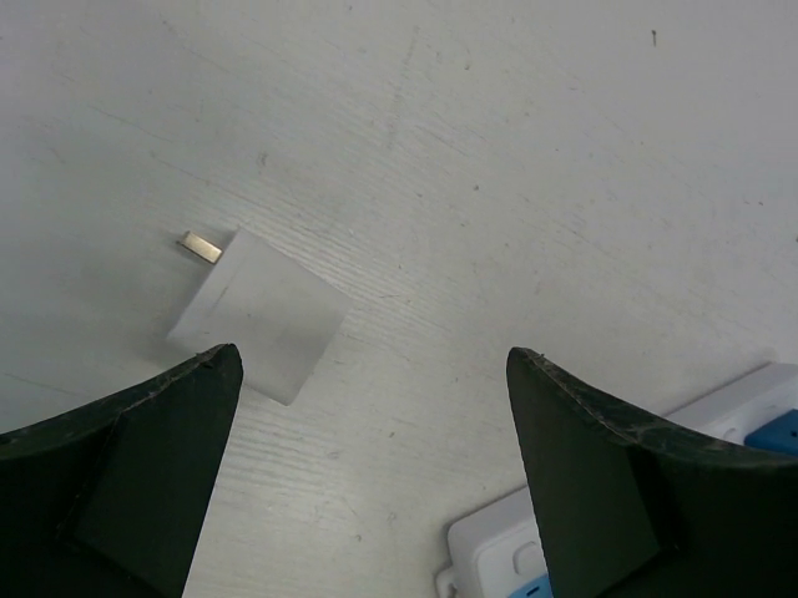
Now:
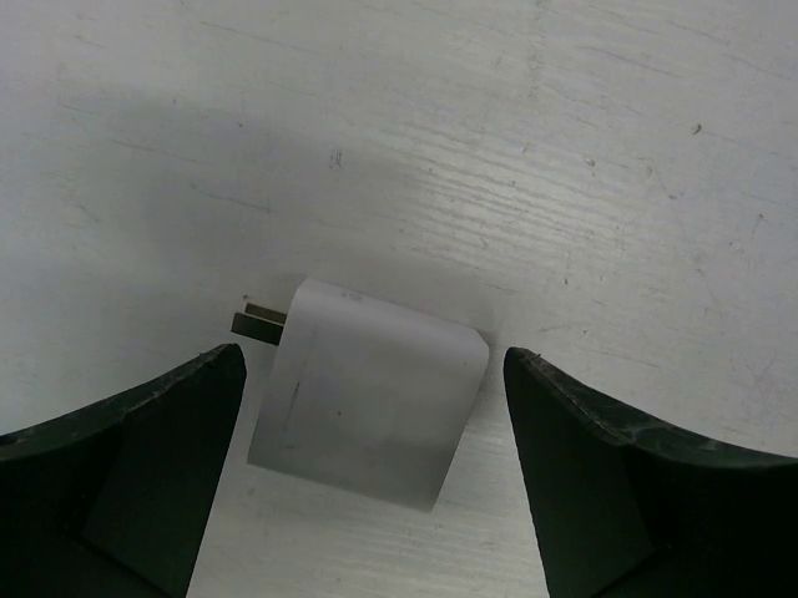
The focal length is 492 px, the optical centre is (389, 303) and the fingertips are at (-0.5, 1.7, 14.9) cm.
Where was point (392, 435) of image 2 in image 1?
[279, 339]
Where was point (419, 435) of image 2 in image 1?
[297, 343]
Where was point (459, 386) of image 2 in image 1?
[327, 325]
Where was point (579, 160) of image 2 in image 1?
[412, 192]
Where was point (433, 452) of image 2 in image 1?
[303, 357]
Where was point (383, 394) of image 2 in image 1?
[280, 309]
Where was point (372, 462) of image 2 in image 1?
[262, 358]
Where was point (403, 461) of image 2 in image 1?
[283, 360]
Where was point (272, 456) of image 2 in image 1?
[191, 335]
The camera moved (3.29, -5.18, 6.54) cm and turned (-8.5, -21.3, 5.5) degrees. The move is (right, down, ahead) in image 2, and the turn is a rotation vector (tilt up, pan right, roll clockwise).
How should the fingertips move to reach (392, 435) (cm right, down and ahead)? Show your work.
Match in image 1: (279, 339)
Lens distortion: small
Without the rotation = (279, 339) rotated by (8.5, 21.3, -5.5) degrees = (465, 267)
Shift in y = 267 − 435 = -168 px
Pixels from centre = 267 − 303 = -36 px
Depth = (focal length × move down − pixels from centre × move ahead) ÷ shift = (492 × (-5.18) − (-36) × 6.54) ÷ (-168) = (-2548.56 − (-235.44)) ÷ (-168) = -2313.12 ÷ (-168) = 13.8 cm
Right of the camera = (x − centre x) × depth ÷ focal length = (392 − 389) × 13.8 ÷ 492 = 0.1 cm
Down from the camera = (y − centre y) × depth ÷ focal length = (435 − 303) × 13.8 ÷ 492 = 3.7 cm
Offset = (right, down, depth) − fingertips = (0.1, 3.7, 13.8) − (-0.5, 1.7, 14.9) = (0.6, 2.0, -1.1) cm
If I closed now, would that point be between the fingertips? yes
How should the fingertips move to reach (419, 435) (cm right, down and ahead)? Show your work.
Match in image 1: (297, 343)
Lens distortion: small
Without the rotation = (297, 343) rotated by (8.5, 21.3, -5.5) degrees = (483, 269)
Shift in y = 269 − 435 = -166 px
Pixels from centre = 269 − 303 = -34 px
Depth = (focal length × move down − pixels from centre × move ahead) ÷ shift = (492 × (-5.18) − (-34) × 6.54) ÷ (-166) = (-2548.56 − (-222.36)) ÷ (-166) = -2326.2 ÷ (-166) = 14.0 cm
Right of the camera = (x − centre x) × depth ÷ focal length = (419 − 389) × 14.0 ÷ 492 = 0.9 cm
Down from the camera = (y − centre y) × depth ÷ focal length = (435 − 303) × 14.0 ÷ 492 = 3.8 cm
Offset = (right, down, depth) − fingertips = (0.9, 3.8, 14.0) − (-0.5, 1.7, 14.9) = (1.4, 2.1, -0.9) cm
If I closed now, would that point be between the fingertips? yes
